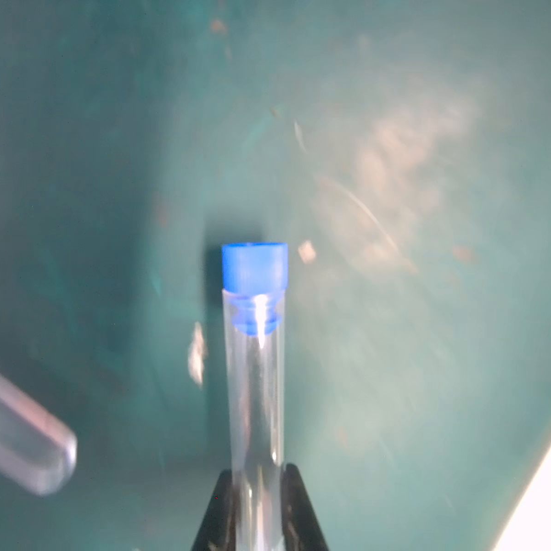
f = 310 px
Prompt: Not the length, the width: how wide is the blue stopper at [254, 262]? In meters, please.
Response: about 0.018 m

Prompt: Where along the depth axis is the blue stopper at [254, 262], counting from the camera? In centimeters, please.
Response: about 8.1 cm

